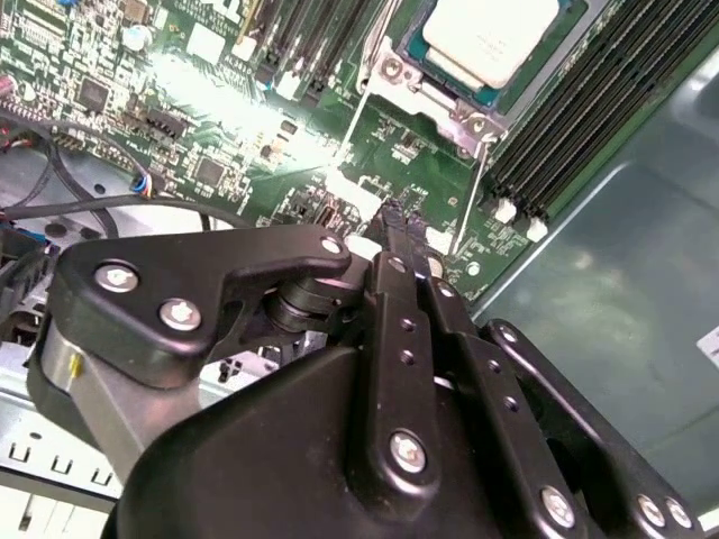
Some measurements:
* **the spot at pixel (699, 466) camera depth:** 13 cm.
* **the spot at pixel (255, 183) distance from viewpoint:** 22 cm.
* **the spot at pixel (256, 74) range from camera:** 18 cm.
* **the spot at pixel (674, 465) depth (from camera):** 13 cm.
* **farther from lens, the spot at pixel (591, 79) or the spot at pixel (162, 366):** The spot at pixel (591, 79).
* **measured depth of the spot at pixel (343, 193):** 22 cm.
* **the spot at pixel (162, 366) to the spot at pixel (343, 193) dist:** 17 cm.
